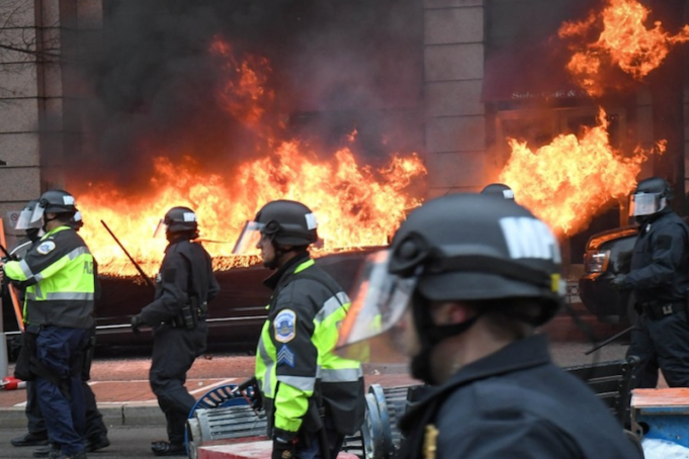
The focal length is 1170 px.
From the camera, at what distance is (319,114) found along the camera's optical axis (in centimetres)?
1646

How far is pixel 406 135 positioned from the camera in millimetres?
16371

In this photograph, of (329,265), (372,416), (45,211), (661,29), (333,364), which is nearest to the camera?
(333,364)

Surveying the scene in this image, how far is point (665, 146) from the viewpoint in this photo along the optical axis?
51.8ft

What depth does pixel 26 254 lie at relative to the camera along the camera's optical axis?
7.40m

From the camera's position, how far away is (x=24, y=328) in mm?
7658

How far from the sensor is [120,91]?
16.3 meters

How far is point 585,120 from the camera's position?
51.7 feet

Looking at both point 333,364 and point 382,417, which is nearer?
point 333,364

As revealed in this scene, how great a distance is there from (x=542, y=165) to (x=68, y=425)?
9042 millimetres

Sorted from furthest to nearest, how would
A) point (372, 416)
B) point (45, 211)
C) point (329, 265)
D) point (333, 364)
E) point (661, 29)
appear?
point (661, 29)
point (329, 265)
point (45, 211)
point (372, 416)
point (333, 364)

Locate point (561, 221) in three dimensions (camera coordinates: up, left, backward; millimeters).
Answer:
(95, -2722, -14708)

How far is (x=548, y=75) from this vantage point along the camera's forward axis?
15473 millimetres

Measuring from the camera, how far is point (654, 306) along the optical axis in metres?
7.13

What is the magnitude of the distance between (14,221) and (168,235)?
647 cm

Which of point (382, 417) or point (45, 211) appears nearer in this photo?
point (382, 417)

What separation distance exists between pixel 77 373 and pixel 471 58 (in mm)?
9881

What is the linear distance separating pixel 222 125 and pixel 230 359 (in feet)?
17.0

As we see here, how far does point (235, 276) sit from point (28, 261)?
486 centimetres

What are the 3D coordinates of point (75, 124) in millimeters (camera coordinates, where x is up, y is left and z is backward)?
(1495, 3841, -16649)

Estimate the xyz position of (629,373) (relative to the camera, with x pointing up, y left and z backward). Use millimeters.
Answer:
(-669, -1324, -5429)

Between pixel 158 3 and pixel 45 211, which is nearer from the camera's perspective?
pixel 45 211

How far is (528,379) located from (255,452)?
311 centimetres
